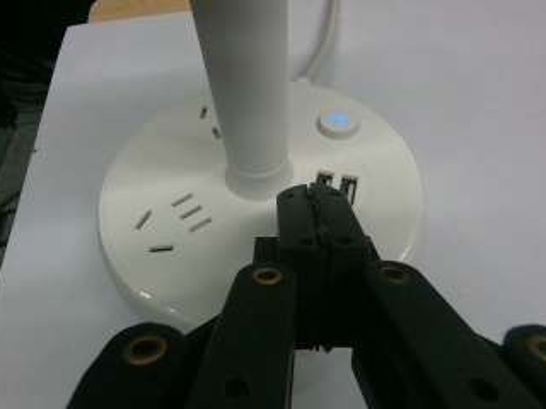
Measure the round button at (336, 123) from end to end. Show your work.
Real size ~ 1.6 cm
Edge pixels: (318, 123), (359, 123)
Size in pixels = 359 - 318 = 41 px
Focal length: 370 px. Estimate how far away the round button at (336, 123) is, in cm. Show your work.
Depth = focal length * real size / size in pixels = 370 * 1.6 / 41 = 14.4 cm
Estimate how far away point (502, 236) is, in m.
0.149
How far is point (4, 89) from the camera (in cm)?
116.3
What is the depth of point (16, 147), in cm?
114.1
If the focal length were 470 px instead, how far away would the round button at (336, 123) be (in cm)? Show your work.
Depth = focal length * real size / size in pixels = 470 * 1.6 / 41 = 18.3 cm
